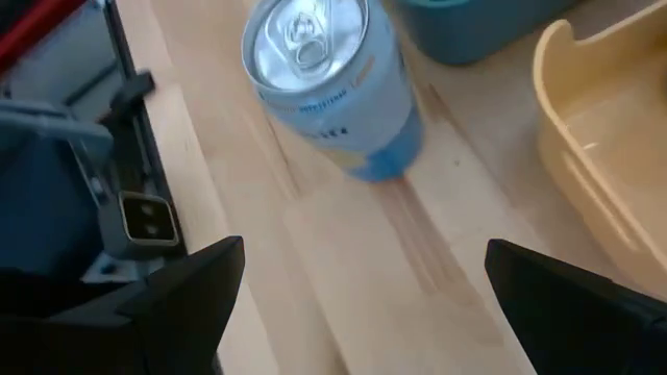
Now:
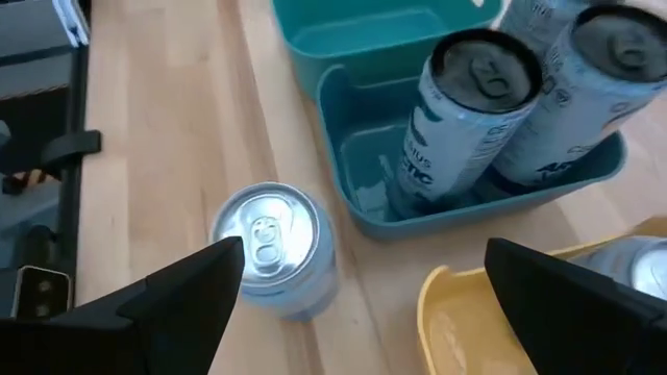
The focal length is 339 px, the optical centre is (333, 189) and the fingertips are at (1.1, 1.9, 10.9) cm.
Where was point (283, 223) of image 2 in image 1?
[320, 12]
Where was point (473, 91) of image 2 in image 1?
out of view
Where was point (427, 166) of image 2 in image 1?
out of view
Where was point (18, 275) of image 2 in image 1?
[120, 205]
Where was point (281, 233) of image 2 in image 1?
[321, 24]
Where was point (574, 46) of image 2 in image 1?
out of view
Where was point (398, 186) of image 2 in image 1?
out of view
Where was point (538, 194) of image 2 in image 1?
out of view
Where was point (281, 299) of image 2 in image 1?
[345, 108]
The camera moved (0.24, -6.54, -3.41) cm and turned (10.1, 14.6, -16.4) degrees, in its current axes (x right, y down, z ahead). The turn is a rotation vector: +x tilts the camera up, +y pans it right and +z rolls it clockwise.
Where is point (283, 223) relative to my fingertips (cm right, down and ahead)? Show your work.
In image 1: (320, 12)
Lens distortion: small
Without the rotation = (320, 12) rotated by (-10.1, -14.6, 16.4) degrees = (277, 70)
Shift in y = 70 - 223 = -153 px
Pixels from centre = 70 - 189 = -119 px
Depth = (focal length * move down - pixels from centre * move ahead) / shift = (339 * (-6.54) - (-119) * (-3.41)) / (-153) = (-2217.06 - 405.79) / (-153) = -2622.85 / (-153) = 17.1 cm
Right of the camera = (x - centre x) * depth / focal length = (283 - 333) * 17.1 / 339 = -2.5 cm
Down from the camera = (y - centre y) * depth / focal length = (223 - 189) * 17.1 / 339 = 1.7 cm
Offset = (right, down, depth) - fingertips = (-2.5, 1.7, 17.1) - (1.1, 1.9, 10.9) = (-3.6, -0.2, 6.2) cm
Would the fingertips close on that exact spot? no
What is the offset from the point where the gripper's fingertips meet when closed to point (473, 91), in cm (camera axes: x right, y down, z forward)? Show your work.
In image 1: out of view, so can't triangulate
Depth: about 15.9 cm
Right of the camera = (x - centre x) * depth / focal length = (473 - 333) * 15.9 / 339 = 6.6 cm
Down from the camera = (y - centre y) * depth / focal length = (91 - 189) * 15.9 / 339 = -4.6 cm
Offset = (right, down, depth) - fingertips = (6.6, -4.6, 15.9) - (1.1, 1.9, 10.9) = (5.5, -6.5, 5.0) cm
Would the fingertips close on that exact spot? no
